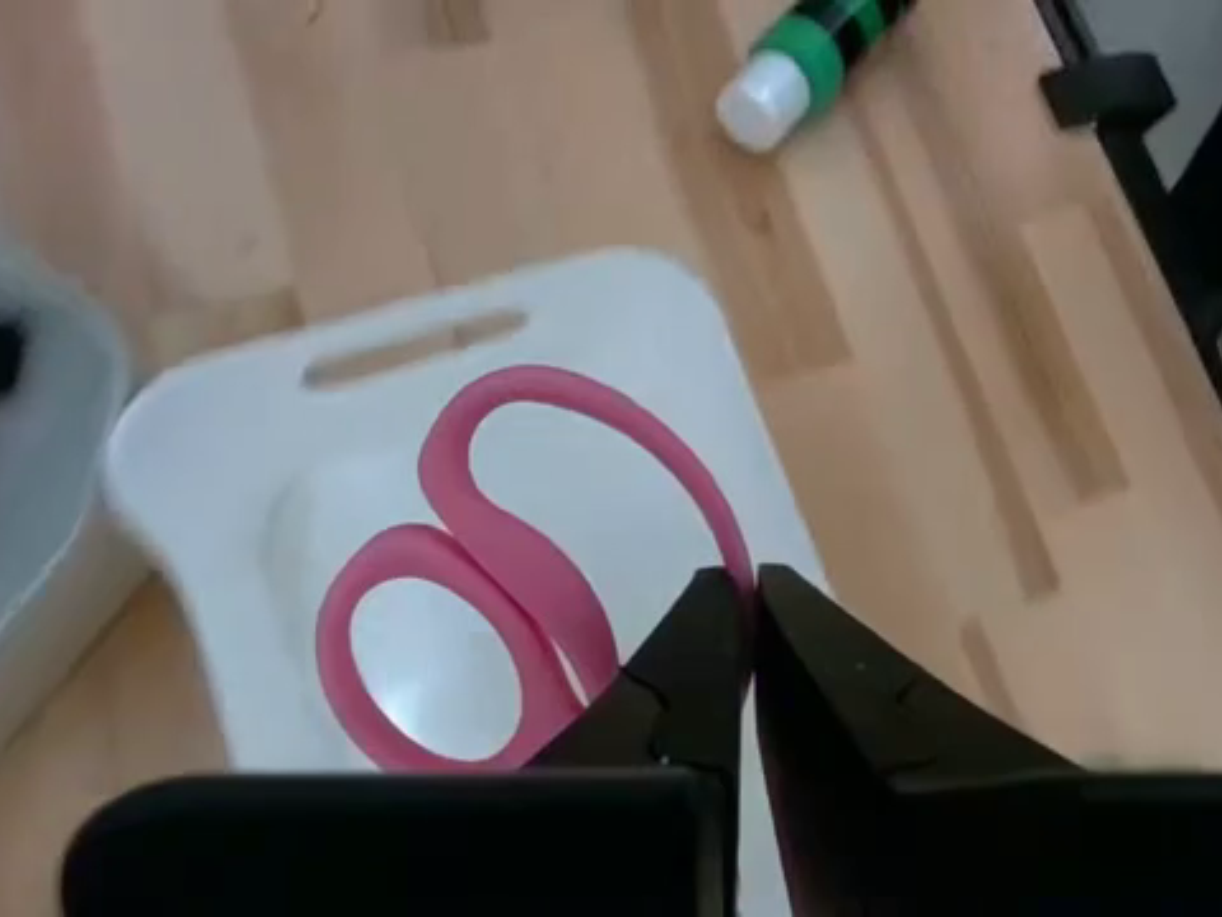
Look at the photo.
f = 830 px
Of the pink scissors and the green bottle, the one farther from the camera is the green bottle.
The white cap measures 32 millimeters across.
